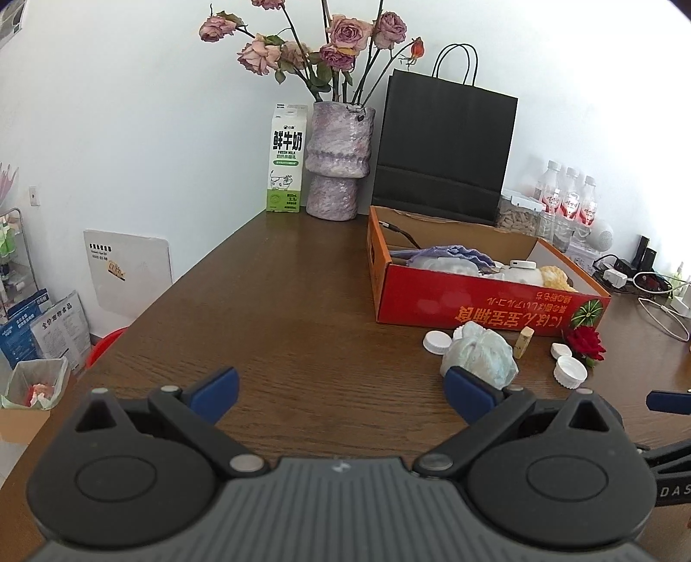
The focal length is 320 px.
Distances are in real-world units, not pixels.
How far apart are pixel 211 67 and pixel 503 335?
850 millimetres

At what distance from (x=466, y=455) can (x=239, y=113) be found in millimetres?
821

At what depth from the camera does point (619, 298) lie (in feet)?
1.739

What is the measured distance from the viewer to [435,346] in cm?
31.4

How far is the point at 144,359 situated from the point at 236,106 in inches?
26.14

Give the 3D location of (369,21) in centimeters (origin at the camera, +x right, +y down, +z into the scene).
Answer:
(6.0, -59.6, 53.3)

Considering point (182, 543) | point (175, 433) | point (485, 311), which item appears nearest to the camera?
point (182, 543)

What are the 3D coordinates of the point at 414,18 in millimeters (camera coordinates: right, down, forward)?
(162, -606, 519)

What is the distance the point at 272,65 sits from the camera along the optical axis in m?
0.452

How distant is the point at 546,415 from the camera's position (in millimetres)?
77

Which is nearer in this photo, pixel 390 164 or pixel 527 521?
pixel 527 521

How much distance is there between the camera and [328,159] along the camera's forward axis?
1.945 ft

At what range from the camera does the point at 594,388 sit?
27.5 centimetres

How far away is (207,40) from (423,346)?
25.35 inches

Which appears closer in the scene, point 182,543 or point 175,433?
point 182,543

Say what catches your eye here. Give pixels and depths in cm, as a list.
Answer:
- brown wooden worktop (280, 303): 36.6 cm

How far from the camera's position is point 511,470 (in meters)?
0.052

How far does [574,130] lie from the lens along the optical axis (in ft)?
1.873
